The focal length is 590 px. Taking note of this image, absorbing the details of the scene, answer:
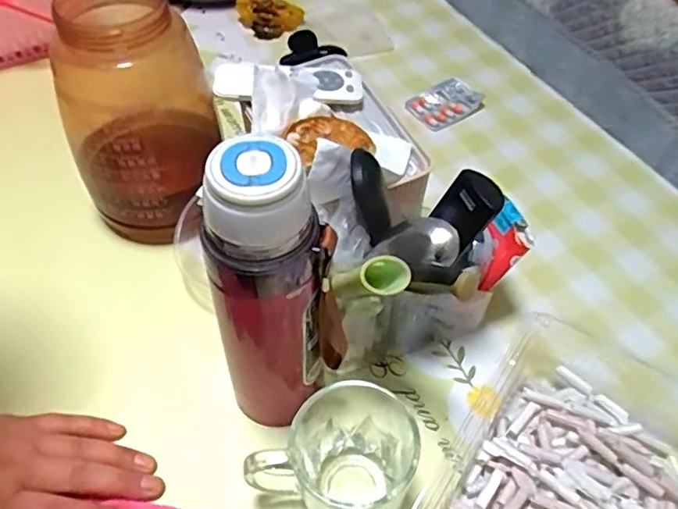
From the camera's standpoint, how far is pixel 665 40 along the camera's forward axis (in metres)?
1.030

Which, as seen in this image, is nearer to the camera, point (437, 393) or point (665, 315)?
point (437, 393)

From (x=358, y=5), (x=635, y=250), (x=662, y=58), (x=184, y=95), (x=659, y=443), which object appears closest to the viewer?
(x=659, y=443)

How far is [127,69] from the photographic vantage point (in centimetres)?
45.3

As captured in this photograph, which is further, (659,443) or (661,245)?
(661,245)

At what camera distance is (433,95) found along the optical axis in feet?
2.227

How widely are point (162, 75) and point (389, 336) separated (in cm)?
27.3

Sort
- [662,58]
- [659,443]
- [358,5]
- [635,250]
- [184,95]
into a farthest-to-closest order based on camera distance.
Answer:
[662,58]
[358,5]
[635,250]
[184,95]
[659,443]

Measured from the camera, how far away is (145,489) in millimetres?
393

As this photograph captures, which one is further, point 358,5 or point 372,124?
point 358,5

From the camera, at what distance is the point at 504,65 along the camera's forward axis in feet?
2.342

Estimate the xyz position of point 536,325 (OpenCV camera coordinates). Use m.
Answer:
(0.146, 0.053, 0.436)

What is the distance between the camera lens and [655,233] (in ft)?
1.852

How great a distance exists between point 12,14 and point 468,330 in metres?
0.608

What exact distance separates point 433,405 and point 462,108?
362 millimetres

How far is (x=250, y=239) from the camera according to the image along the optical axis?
0.909ft

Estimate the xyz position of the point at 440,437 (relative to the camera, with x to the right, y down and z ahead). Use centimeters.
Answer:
(7.4, 13.3, 42.8)

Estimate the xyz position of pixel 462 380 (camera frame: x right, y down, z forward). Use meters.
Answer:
(0.096, 0.098, 0.459)

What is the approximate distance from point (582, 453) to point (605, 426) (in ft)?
0.099

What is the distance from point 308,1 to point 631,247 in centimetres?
52.6

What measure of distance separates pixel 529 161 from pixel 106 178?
16.07 inches

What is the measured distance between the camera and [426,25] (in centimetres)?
81.0

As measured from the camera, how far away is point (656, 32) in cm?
104.9
